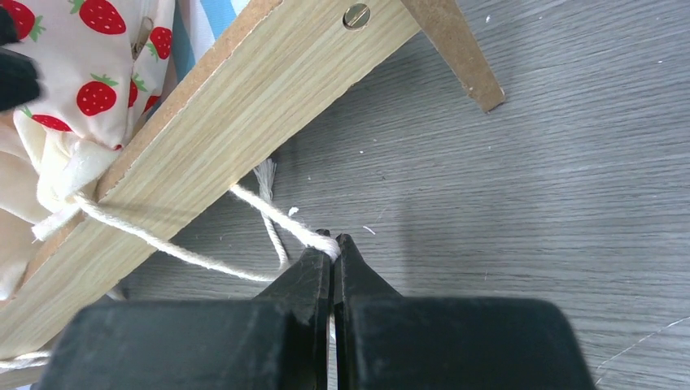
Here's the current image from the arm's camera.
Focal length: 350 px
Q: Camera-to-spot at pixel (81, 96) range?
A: 15.1 cm.
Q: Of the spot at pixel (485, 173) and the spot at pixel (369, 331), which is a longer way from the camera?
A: The spot at pixel (485, 173).
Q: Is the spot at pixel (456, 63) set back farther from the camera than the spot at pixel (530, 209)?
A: No.
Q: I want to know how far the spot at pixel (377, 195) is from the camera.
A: 21.8 cm.
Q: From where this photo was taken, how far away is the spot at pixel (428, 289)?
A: 19.3 cm.
